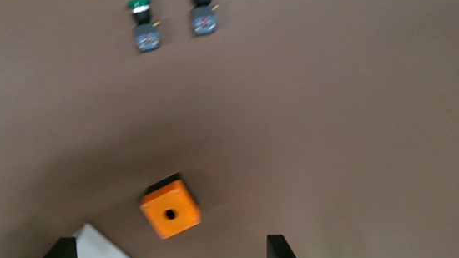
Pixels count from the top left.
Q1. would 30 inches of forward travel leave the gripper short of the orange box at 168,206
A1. No

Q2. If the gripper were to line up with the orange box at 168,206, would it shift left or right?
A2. Left

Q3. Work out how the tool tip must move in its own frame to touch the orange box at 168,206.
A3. 1.1 inches left, then 4.9 inches down, then 14.8 inches forward

